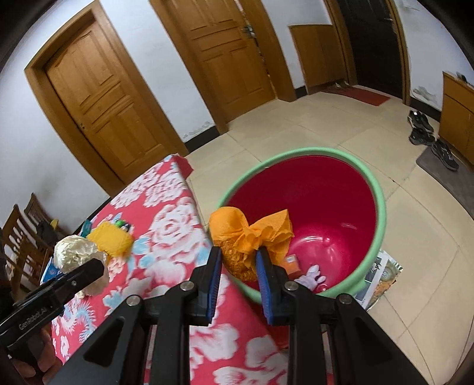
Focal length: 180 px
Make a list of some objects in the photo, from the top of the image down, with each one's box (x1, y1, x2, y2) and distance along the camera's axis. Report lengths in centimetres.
red door mat: [323, 86, 390, 106]; 134.6 cm
red plastic basin: [221, 148, 385, 292]; 31.8 cm
yellow sponge: [87, 222, 134, 258]; 23.8 cm
magazine: [355, 250, 403, 310]; 30.1 cm
small orange box: [280, 254, 303, 280]; 37.5 cm

